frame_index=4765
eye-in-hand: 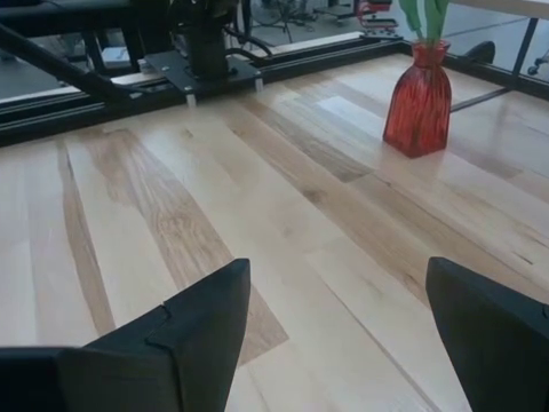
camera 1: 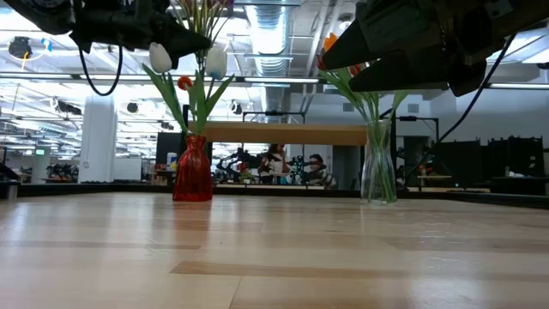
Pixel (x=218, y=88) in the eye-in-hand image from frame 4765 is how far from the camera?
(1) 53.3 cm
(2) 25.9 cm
1
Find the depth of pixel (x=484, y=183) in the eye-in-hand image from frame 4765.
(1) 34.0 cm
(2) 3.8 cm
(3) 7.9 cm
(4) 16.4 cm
1
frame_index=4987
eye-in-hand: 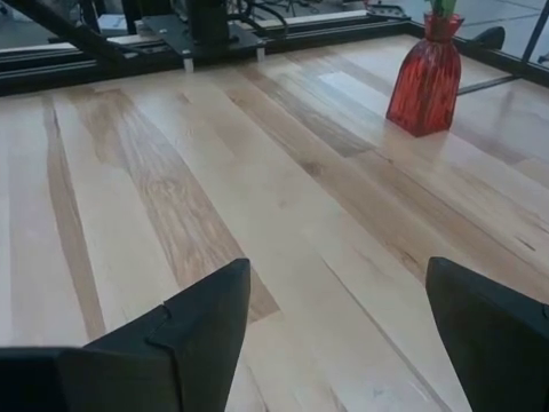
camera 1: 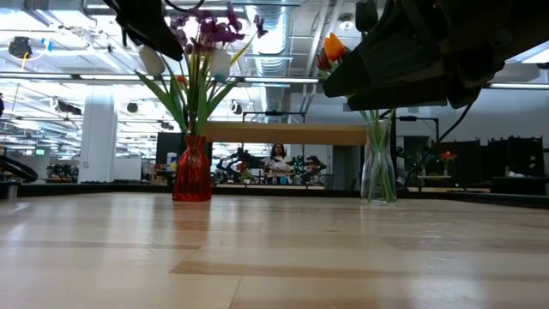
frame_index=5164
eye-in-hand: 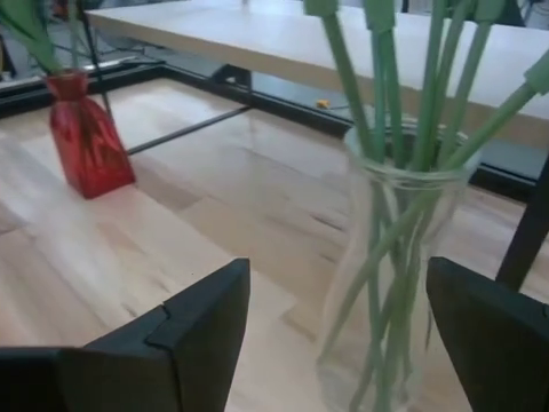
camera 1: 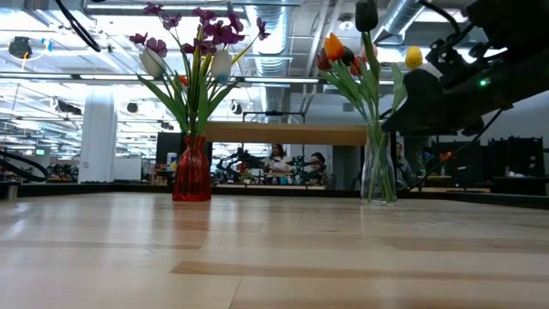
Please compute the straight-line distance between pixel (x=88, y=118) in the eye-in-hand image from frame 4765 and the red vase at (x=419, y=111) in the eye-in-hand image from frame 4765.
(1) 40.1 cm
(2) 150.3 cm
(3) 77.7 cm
1
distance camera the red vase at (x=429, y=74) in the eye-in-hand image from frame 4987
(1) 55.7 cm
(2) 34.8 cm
2
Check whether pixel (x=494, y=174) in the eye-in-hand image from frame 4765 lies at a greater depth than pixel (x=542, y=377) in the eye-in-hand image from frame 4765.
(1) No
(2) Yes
2
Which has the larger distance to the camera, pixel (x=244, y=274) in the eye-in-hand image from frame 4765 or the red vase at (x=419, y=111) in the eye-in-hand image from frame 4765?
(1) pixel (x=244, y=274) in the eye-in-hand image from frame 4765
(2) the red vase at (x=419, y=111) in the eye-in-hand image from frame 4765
2
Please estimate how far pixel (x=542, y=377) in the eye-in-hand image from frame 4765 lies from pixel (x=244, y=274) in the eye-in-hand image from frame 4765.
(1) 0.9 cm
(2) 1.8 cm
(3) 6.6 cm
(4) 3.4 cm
3
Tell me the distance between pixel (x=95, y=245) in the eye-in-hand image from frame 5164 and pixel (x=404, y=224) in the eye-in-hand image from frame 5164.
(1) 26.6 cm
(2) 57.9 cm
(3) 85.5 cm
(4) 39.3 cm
1
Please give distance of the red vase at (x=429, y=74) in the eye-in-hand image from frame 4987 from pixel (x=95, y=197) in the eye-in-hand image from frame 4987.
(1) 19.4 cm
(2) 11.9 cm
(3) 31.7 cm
3
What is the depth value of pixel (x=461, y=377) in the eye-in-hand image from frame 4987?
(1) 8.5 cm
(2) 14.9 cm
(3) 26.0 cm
1
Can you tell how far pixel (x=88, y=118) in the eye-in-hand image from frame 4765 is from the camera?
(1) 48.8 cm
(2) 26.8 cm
1
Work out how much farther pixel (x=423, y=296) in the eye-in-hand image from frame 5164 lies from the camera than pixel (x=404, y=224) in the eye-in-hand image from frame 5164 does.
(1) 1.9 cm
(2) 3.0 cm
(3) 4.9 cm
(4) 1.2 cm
2
